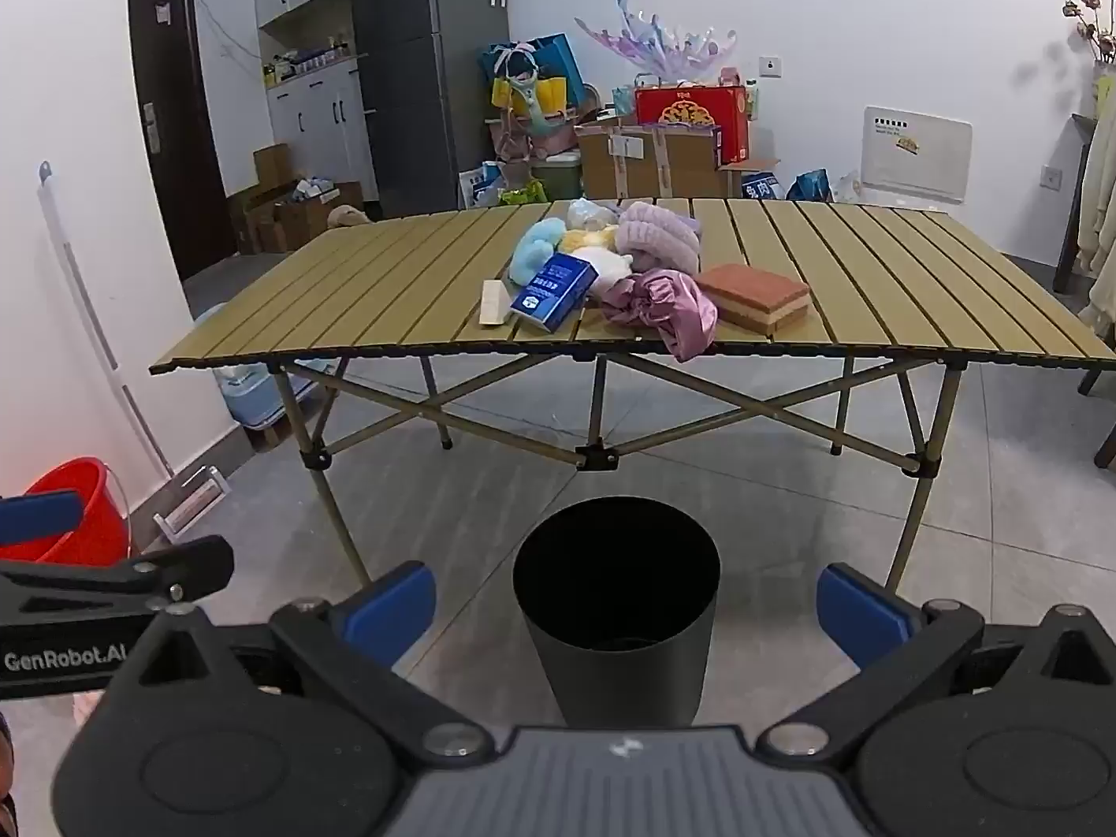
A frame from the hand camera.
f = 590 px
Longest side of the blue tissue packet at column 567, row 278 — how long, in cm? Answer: It comes to about 7.8cm.
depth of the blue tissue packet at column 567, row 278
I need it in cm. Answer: That's 53.7cm.
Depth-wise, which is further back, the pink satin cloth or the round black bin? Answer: Farther: the round black bin
